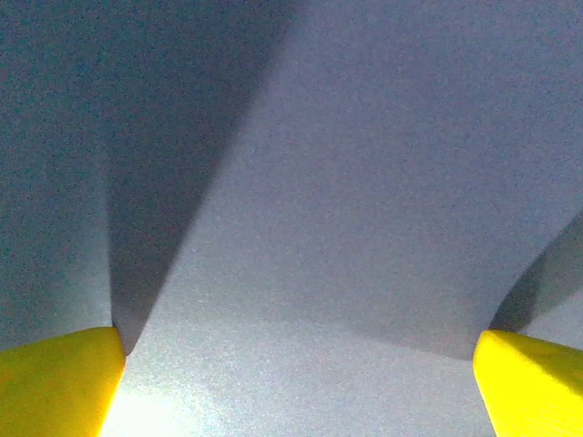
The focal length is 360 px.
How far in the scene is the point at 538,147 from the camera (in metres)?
0.074

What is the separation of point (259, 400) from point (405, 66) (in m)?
0.093

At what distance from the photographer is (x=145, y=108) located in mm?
71

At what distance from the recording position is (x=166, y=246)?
82mm

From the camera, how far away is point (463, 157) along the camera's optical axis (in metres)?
0.075

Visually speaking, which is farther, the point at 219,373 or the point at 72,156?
the point at 219,373

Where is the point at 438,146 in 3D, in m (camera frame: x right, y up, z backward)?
(0.031, 0.015, -0.074)

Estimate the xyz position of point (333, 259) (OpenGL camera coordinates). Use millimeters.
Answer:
(10, -10, -84)

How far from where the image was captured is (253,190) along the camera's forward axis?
77mm

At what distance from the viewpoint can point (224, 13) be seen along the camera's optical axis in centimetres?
6.5

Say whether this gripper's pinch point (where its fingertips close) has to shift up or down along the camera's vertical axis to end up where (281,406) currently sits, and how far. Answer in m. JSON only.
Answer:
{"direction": "down", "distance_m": 0.020}

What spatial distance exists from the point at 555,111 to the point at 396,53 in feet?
0.115

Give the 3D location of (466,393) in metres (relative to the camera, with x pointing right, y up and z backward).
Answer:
(0.050, -0.050, -0.100)

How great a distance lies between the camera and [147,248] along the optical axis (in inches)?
3.25

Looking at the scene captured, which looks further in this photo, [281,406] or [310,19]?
[281,406]

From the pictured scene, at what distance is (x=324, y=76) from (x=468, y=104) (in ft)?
0.097

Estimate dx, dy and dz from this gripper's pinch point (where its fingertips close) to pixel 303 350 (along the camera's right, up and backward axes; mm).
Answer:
(2, -1, -1)

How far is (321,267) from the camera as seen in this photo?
8.4cm

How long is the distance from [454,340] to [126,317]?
0.085 metres

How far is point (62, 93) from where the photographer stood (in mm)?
70

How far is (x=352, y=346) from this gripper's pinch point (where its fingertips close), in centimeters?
1.5

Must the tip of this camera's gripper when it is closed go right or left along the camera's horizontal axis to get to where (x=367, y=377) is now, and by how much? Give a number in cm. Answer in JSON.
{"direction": "right", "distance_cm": 2.0}

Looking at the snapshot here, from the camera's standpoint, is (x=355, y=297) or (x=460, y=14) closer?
(x=460, y=14)

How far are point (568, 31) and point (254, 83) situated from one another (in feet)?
0.196

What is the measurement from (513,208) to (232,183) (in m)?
0.063
